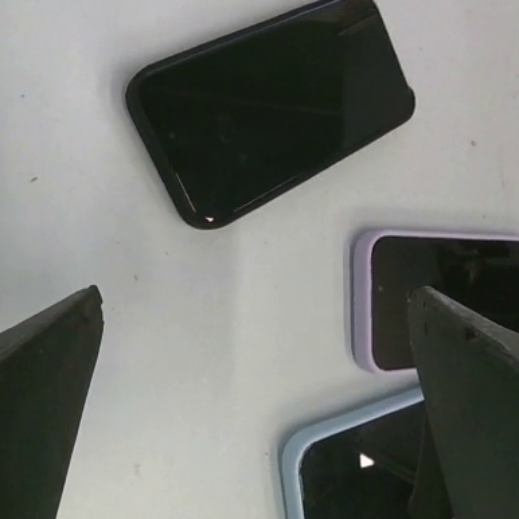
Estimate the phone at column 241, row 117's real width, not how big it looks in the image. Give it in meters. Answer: 0.072
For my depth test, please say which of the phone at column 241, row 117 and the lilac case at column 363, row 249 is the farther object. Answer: lilac case
